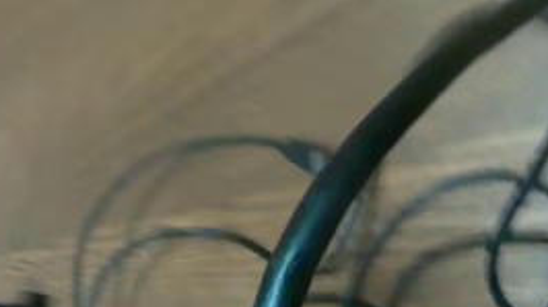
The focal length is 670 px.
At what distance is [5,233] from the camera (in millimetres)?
621

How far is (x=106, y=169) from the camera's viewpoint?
517 mm

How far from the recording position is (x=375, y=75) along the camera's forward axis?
1.165ft

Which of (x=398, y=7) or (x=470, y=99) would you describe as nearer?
(x=470, y=99)

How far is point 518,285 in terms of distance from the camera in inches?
11.52

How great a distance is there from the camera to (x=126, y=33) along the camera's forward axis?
20.51 inches

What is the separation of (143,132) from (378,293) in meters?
0.228

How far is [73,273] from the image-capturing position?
20.99 inches

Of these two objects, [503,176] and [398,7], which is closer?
[503,176]

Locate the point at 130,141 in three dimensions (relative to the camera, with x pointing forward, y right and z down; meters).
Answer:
(0.500, -0.107, -0.010)

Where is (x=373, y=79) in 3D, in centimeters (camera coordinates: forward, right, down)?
(35.6, 5.3, -4.0)

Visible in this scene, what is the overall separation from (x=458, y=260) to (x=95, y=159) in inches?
12.52

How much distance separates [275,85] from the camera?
0.405 meters

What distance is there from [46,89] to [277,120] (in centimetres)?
29.1

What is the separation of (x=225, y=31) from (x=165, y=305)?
0.187 metres

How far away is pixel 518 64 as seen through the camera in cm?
30.3

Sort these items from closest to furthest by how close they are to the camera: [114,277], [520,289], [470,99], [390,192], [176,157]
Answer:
[520,289] < [470,99] < [390,192] < [176,157] < [114,277]

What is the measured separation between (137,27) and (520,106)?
313 mm

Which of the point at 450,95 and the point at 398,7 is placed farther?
the point at 398,7

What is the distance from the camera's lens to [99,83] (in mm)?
539

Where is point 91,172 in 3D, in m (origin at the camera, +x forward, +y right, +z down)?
(0.531, -0.145, 0.014)

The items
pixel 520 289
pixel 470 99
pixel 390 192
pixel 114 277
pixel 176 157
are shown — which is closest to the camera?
pixel 520 289

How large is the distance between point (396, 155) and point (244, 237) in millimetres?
116
